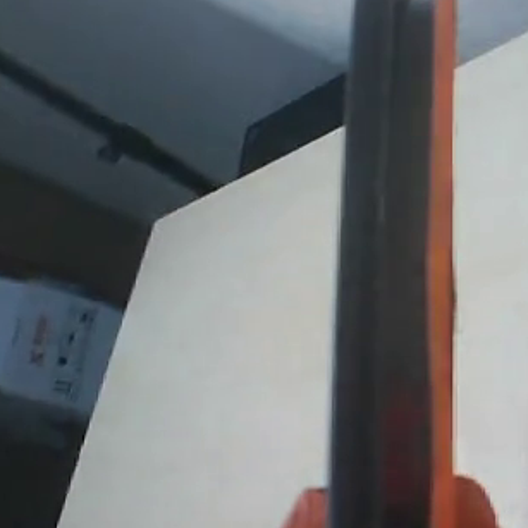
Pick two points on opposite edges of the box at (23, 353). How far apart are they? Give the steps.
Real size ≈ 18.9 cm
Edges: (12, 394), (44, 283)
Apparent size = √((44 - 12)² + (394 - 283)²) = 116 px
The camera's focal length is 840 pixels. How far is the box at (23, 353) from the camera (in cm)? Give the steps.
Distance = focal length × real size / apparent size = 840 × 18.9 / 116 = 136.9 cm
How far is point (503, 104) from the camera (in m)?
0.558
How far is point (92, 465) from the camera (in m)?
0.777
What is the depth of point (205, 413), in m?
0.669
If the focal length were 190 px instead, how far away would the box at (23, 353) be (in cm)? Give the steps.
Distance = focal length × real size / apparent size = 190 × 18.9 / 116 = 31.0 cm
